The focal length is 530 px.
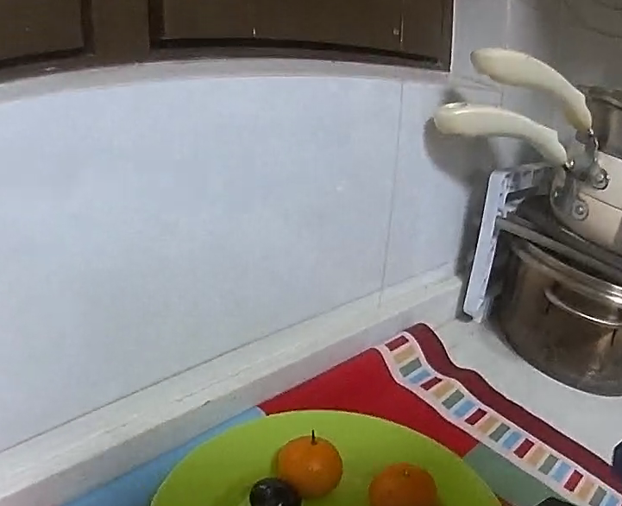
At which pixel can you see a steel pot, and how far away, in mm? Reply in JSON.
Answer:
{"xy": [581, 331], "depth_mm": 441}

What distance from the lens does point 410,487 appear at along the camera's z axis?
285 millimetres

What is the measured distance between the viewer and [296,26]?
15.52 inches

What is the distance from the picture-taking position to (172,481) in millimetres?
287

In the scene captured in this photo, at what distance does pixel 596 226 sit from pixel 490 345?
0.166 meters

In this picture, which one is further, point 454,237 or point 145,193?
point 454,237

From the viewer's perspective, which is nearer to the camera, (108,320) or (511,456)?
(108,320)

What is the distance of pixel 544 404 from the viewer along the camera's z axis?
17.09 inches

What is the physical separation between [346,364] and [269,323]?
0.277ft

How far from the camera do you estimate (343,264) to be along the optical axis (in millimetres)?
416

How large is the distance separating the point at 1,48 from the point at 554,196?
480 millimetres

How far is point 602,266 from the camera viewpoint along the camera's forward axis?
42.7 cm

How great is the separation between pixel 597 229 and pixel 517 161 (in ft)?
0.580

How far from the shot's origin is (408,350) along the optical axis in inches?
17.96

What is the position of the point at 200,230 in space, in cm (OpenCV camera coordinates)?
(-6.4, -1.4, 30.7)

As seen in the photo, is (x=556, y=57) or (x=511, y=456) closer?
(x=511, y=456)

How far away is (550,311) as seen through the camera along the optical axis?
459 millimetres

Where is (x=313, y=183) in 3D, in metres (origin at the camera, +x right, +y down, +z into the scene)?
(0.003, -0.048, 0.365)
